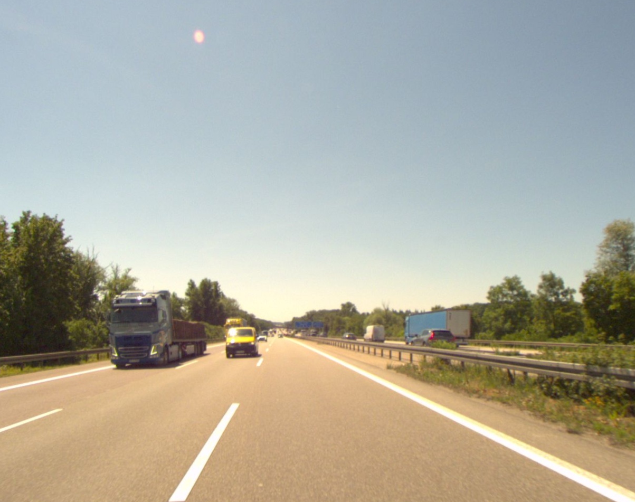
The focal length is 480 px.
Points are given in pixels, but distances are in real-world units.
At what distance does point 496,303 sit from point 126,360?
57646 mm

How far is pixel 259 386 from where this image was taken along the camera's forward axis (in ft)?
45.4

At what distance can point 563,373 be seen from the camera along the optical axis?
9.10m

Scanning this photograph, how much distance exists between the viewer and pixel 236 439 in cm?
693

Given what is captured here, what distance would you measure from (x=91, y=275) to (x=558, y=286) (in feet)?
158

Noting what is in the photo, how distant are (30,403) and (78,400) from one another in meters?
1.13

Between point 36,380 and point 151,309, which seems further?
point 151,309

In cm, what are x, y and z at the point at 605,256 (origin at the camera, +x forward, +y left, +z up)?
(4824, -2715, -91)

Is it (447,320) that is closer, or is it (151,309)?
(151,309)

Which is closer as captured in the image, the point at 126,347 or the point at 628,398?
the point at 628,398

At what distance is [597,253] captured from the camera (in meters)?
48.3

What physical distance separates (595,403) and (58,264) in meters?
31.0

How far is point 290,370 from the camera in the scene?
1912 cm

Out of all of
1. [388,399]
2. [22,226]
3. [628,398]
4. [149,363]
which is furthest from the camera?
[22,226]

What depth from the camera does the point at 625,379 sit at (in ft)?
24.8

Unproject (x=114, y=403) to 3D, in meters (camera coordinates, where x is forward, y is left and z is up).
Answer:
(11.09, 5.03, -3.74)

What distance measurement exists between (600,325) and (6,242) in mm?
46133

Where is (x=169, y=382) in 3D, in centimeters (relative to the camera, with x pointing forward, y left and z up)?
(1561, 512, -450)

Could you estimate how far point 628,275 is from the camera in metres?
41.0

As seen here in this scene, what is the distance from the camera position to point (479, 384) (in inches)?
475

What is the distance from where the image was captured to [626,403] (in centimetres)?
756

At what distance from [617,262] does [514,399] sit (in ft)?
140

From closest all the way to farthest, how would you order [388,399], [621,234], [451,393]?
1. [388,399]
2. [451,393]
3. [621,234]
